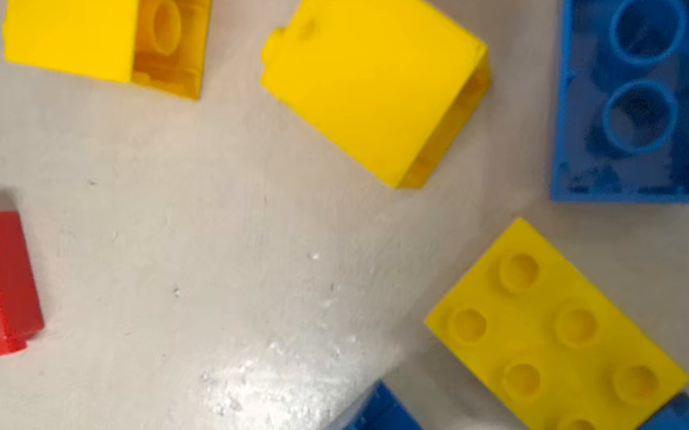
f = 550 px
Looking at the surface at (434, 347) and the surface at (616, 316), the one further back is the surface at (434, 347).
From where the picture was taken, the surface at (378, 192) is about 15.2 centimeters away.
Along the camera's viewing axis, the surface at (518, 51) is 14.1 centimeters out.
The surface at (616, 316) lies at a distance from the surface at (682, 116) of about 4.1 centimeters.
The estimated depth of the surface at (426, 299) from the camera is 14.9 centimeters.
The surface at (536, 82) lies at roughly 14.0 centimeters from the camera.
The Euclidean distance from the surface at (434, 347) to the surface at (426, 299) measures 1.3 centimeters.
